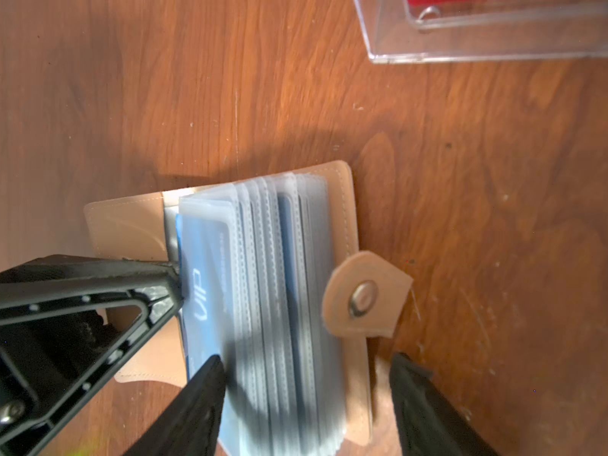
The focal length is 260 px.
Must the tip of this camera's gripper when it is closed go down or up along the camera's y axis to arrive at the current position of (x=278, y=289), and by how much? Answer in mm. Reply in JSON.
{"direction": "up", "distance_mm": 31}

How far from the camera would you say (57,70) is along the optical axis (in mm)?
199

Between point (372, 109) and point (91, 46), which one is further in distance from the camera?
point (91, 46)

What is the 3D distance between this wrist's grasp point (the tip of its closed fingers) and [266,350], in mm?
22

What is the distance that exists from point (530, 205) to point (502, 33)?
0.162ft

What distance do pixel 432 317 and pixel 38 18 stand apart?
0.337 meters

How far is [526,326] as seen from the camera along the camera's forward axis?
78 millimetres

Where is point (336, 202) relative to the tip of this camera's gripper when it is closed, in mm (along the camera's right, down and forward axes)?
(10, -59, 3)

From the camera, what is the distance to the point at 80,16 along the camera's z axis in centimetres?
18.1

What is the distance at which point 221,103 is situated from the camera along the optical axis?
0.420 feet

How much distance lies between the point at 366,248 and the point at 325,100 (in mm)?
58

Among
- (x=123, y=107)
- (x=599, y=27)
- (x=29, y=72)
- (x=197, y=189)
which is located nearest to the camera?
(x=599, y=27)

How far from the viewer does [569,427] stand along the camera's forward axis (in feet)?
0.249

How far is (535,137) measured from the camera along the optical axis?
0.074 meters

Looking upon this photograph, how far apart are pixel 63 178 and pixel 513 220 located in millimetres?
285

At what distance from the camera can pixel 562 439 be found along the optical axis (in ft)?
0.252

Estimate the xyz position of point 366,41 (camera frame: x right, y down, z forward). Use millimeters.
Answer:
(23, -65, 94)

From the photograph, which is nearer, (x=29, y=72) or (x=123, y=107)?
(x=123, y=107)

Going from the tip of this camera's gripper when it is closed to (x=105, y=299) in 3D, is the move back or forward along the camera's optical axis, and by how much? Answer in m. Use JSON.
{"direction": "forward", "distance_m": 0.021}

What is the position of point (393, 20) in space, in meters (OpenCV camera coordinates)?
(0.032, -0.069, 0.089)

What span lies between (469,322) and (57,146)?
0.960 feet

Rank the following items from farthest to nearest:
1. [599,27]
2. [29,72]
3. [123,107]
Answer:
[29,72] > [123,107] > [599,27]

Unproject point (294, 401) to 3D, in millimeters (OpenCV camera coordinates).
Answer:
(-3, 56, 89)

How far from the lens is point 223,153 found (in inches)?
5.10

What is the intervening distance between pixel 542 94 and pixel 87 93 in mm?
253

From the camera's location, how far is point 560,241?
0.073m

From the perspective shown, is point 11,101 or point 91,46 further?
point 11,101
